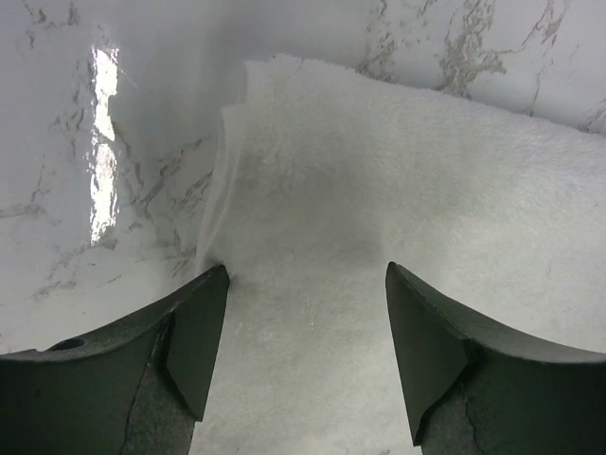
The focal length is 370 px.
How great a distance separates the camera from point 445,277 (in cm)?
17.5

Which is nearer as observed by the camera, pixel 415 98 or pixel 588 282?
pixel 415 98

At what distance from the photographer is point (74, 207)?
0.447 feet

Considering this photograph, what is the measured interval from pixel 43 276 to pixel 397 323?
5.39 inches

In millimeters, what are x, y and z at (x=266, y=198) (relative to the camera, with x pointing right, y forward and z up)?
(-16, 143, 12)

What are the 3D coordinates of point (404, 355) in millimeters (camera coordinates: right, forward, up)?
(32, 122, -42)

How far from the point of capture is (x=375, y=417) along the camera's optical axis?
0.202m

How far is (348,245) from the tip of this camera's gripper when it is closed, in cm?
2.5

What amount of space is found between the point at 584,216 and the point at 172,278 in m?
0.196

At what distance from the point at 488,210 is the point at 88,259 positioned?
0.551 feet

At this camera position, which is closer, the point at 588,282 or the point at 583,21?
the point at 583,21

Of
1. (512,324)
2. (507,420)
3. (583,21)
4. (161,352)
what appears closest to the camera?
(507,420)

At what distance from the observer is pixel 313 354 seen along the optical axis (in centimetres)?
18.0

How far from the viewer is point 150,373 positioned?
79 millimetres

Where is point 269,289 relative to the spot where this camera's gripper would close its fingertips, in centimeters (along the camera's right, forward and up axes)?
(-1.5, 1.2, -0.8)

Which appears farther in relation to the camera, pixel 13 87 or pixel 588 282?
pixel 588 282

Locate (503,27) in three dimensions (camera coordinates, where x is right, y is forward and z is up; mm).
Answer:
(81, 153, 84)

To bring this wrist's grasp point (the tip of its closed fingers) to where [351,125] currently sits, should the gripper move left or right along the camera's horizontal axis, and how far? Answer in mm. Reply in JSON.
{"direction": "right", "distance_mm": 18}

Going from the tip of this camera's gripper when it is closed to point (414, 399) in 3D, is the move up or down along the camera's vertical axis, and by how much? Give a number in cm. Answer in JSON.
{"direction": "down", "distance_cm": 3.3}

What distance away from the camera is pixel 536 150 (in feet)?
0.516

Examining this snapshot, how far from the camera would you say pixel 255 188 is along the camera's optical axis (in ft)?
0.459

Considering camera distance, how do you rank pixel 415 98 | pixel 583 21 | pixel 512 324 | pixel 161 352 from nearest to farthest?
pixel 161 352 → pixel 415 98 → pixel 583 21 → pixel 512 324

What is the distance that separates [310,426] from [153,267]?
4.60 inches

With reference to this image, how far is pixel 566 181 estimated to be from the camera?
6.51 inches

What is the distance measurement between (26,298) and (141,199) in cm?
6.1

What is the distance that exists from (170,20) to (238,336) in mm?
128

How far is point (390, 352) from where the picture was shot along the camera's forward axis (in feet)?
0.616
